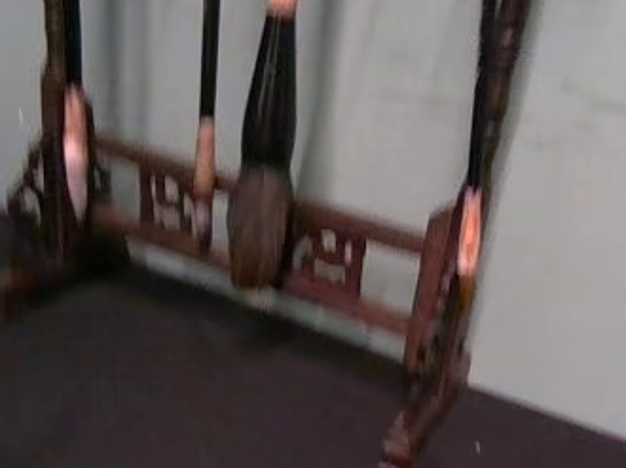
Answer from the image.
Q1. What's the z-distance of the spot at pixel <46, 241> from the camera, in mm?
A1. Around 474 mm.

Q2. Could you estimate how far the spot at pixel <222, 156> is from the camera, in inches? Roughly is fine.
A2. It's roughly 19 in from the lens.

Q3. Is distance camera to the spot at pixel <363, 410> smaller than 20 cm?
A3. No.

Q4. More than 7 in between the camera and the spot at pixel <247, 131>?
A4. Yes.

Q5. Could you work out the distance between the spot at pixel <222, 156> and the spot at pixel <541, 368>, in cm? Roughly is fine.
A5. About 23 cm.

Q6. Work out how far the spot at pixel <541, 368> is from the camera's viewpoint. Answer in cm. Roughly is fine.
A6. Its depth is about 40 cm.

